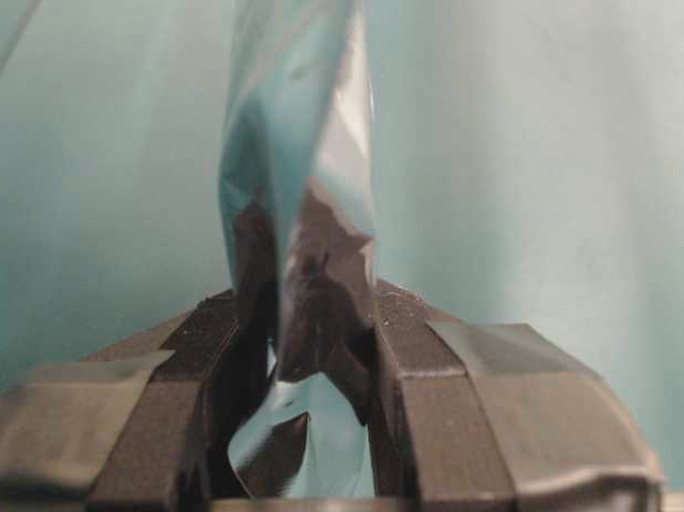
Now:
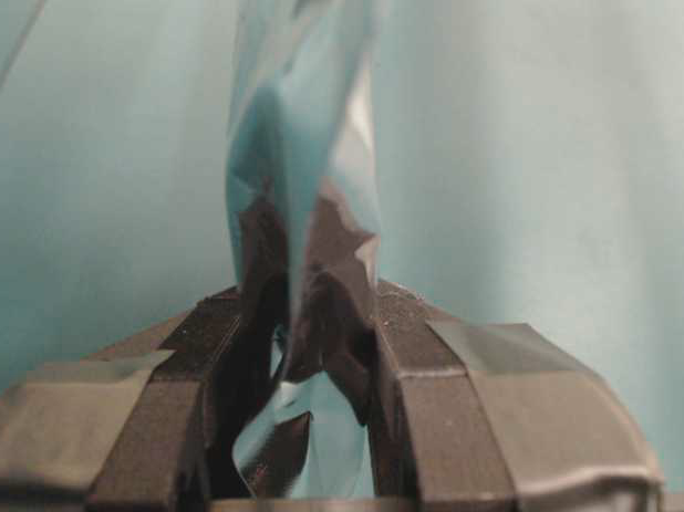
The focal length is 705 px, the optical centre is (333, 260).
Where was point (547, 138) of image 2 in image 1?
[543, 149]
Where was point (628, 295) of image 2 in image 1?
[625, 304]
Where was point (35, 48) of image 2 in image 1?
[31, 45]
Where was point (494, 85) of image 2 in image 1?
[490, 96]
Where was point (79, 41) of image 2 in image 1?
[75, 40]
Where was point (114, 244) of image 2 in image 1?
[113, 244]
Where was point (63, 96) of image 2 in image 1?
[60, 95]
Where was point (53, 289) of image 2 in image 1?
[51, 287]
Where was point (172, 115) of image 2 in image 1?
[171, 116]
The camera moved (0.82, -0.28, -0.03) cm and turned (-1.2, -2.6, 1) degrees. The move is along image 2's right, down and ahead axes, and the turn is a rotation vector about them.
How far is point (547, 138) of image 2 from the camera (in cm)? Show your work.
In image 1: (543, 149)
Lens distortion: small
With the camera's turn undone = (543, 149) rotated by (1.2, 2.6, -1) degrees = (577, 128)
Parallax in x = 577 - 547 = 30 px
Pixels from centre = 577 - 333 = 244 px
Depth = (focal length · move right - pixels from centre · move ahead) / parallax = (705 · 0.82 - 244 · (-0.03)) / 30 = (578.1 - (-7.32)) / 30 = 585.42 / 30 = 19.5 cm
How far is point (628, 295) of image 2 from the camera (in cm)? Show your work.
In image 1: (625, 304)
Lens distortion: small
With the camera's turn undone = (625, 304) rotated by (1.2, 2.6, -1) degrees = (664, 284)
Parallax in x = 664 - 628 = 36 px
Pixels from centre = 664 - 333 = 331 px
Depth = (focal length · move right - pixels from centre · move ahead) / parallax = (705 · 0.82 - 331 · (-0.03)) / 36 = (578.1 - (-9.93)) / 36 = 588.03 / 36 = 16.3 cm
